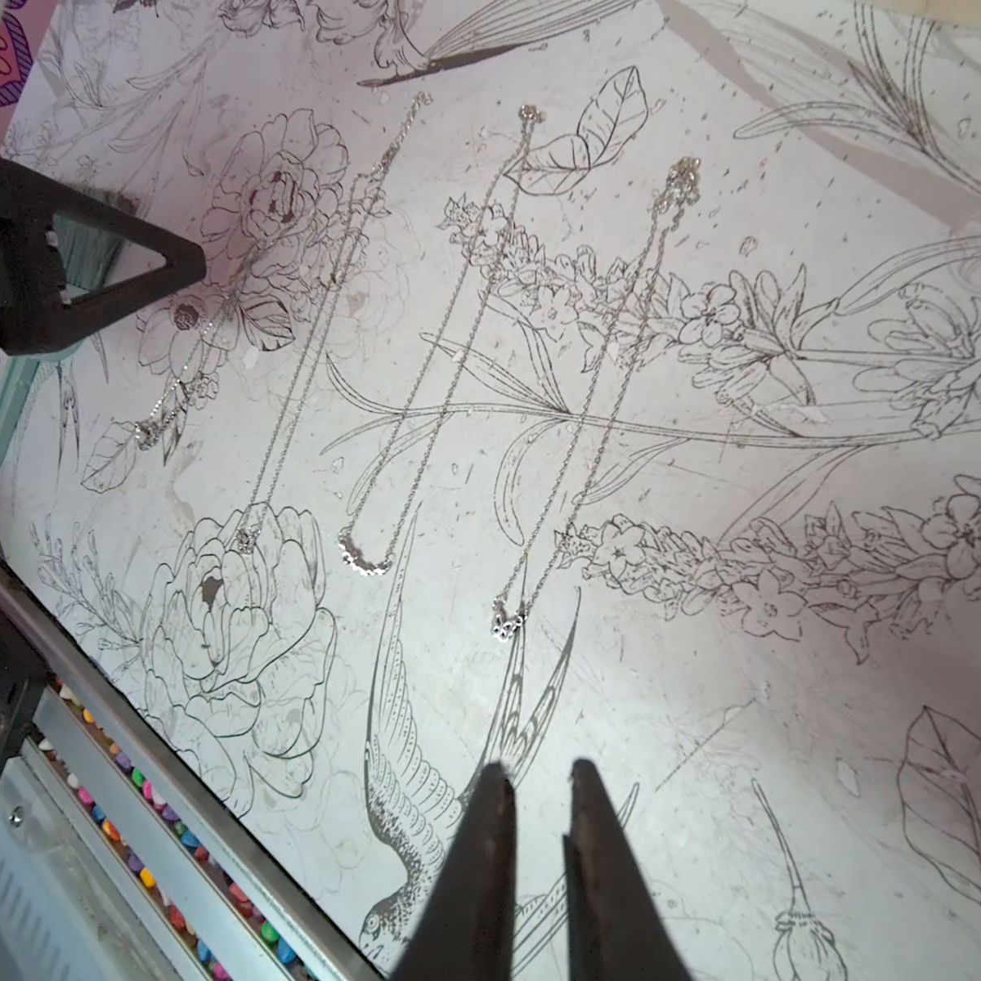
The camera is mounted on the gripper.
**Question:** Under 79 cm from my fingertips to the teal brush near (87, 247)? (Y/N)
**Answer:** Y

